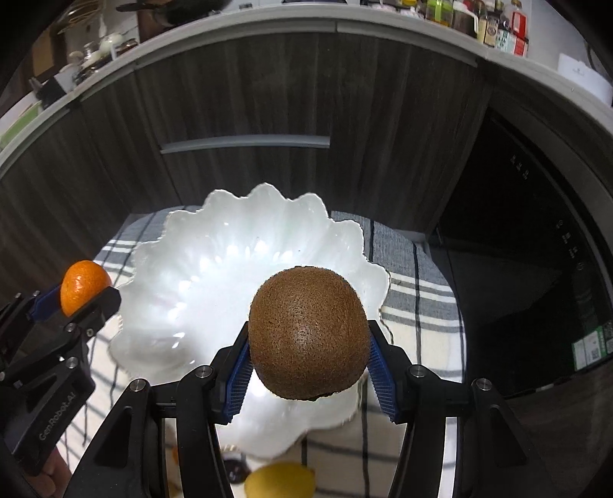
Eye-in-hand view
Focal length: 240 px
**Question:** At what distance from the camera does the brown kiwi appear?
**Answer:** 8.7 centimetres.

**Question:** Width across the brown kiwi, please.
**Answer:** 5.2 centimetres.

